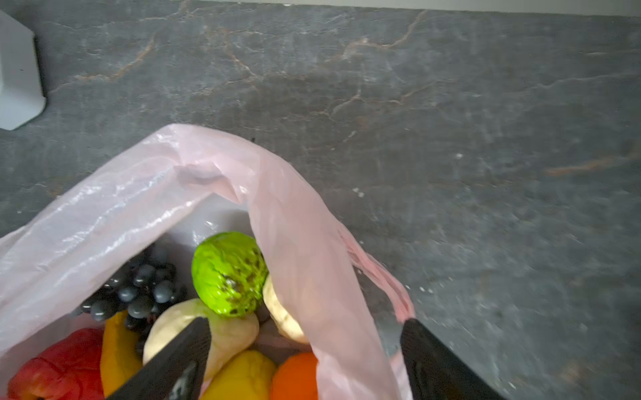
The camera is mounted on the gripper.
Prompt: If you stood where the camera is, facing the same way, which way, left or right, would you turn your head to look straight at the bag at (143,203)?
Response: left

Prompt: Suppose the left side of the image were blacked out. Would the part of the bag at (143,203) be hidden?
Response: yes

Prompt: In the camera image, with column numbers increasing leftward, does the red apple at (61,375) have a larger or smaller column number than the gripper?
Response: larger

